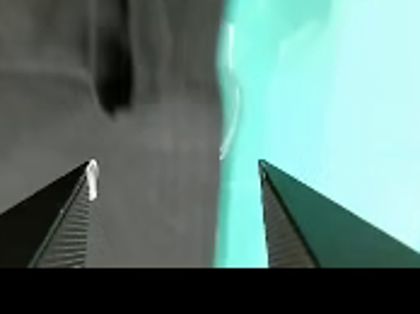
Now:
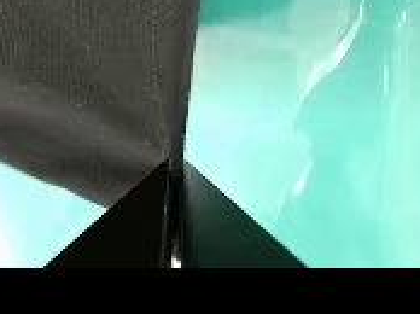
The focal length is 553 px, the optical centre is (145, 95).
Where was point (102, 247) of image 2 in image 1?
on the gripper
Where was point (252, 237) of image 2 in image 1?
on the gripper
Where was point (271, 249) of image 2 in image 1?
on the gripper
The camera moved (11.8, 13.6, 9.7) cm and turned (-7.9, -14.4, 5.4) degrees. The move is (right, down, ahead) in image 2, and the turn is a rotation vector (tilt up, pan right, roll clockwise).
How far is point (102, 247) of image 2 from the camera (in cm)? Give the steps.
In image 1: it moves with the camera, so can't triangulate
Depth by eye ≈ 11.1 cm
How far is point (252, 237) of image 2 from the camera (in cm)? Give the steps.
In image 1: it moves with the camera, so can't triangulate
Depth by eye ≈ 11.5 cm
